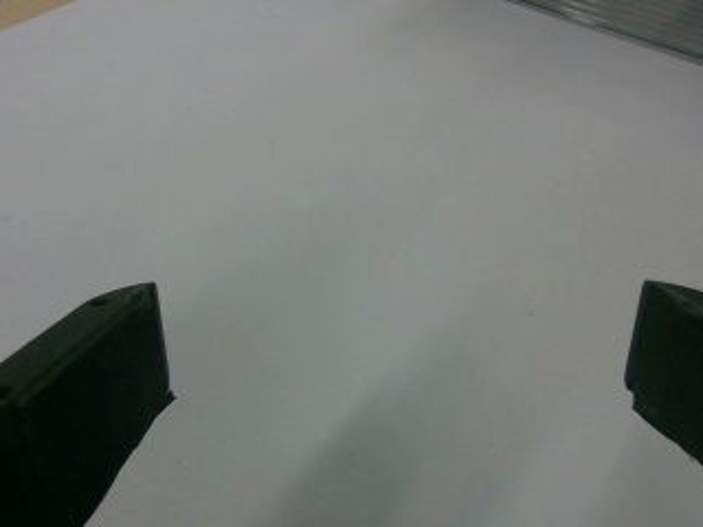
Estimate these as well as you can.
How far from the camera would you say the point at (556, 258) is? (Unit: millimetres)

195mm

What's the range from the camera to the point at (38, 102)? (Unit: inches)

10.1in

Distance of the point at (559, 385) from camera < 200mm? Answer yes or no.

yes

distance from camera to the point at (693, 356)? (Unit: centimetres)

7.2cm

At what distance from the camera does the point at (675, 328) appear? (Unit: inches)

2.9in

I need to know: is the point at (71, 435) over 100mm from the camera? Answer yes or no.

no

